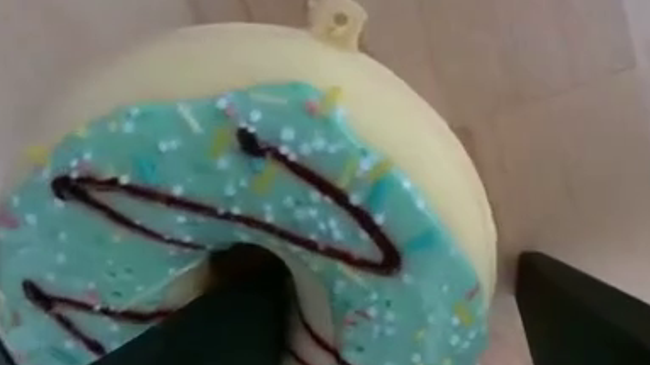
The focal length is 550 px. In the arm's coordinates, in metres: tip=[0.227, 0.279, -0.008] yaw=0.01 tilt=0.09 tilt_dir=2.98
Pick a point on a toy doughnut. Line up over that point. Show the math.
Toy doughnut: at (409, 296)
Going straight down, the gripper lands at: (418, 281)
Gap right in the image ≈ -0.002 m
Gap up in the image ≈ 0.015 m (measured in the arm's xy plane; from this camera angle, the point appears below the landing spot)
Image right, in the arm's axes = (cos(yaw), sin(yaw)) = (cos(0.01), sin(0.01)) = (1.000, 0.010)
Image up, in the arm's axes = (-sin(yaw), cos(yaw)) = (-0.010, 1.000)
Move = gap right * image right + gap up * image up = -0.002 * (1.000, 0.010) + 0.015 * (-0.010, 1.000) = (-0.002, 0.015) m
Goal = tip + move = (0.227, 0.279) + (-0.002, 0.015) = (0.225, 0.294) m
Length of the move = sqrt((-0.002)^2 + 0.015^2) = 0.015 m
Lined up before the move (within 0.02 m)? 0.015 < 0.02, so yes
